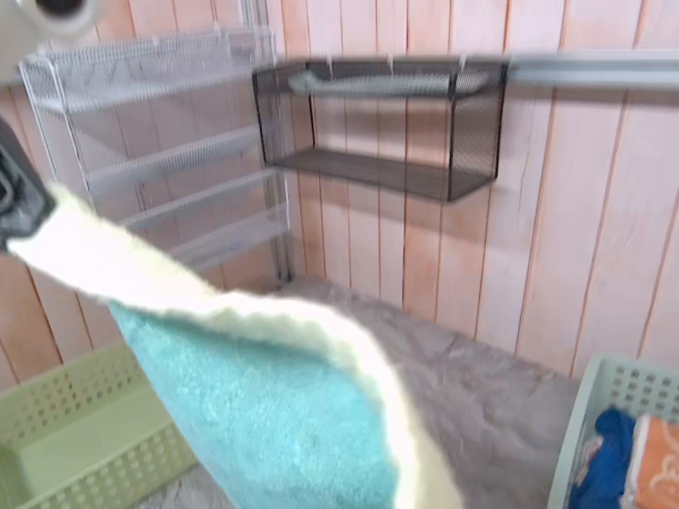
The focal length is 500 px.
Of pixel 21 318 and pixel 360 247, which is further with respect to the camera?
pixel 360 247

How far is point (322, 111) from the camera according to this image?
2.739ft

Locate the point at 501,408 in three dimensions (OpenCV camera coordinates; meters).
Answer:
(0.204, 0.186, 0.636)

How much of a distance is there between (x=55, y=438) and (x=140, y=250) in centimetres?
61.4

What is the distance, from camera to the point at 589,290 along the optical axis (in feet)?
2.12

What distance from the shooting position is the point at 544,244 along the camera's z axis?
0.67 m

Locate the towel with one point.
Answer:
(285,435)

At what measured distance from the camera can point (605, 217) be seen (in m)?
0.61

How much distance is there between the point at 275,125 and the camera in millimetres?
767

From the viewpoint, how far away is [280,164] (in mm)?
755

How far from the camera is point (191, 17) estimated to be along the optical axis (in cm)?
79.8

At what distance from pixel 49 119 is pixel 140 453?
397 mm

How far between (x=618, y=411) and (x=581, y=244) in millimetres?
192

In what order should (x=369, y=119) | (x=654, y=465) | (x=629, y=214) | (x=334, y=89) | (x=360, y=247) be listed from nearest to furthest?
(x=654, y=465)
(x=629, y=214)
(x=334, y=89)
(x=369, y=119)
(x=360, y=247)

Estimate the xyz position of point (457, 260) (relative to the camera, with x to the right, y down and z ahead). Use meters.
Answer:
(0.176, 0.010, 0.768)

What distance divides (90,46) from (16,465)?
0.50 meters

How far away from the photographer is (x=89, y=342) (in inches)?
30.34

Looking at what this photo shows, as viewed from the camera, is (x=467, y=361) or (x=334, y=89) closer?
(x=334, y=89)
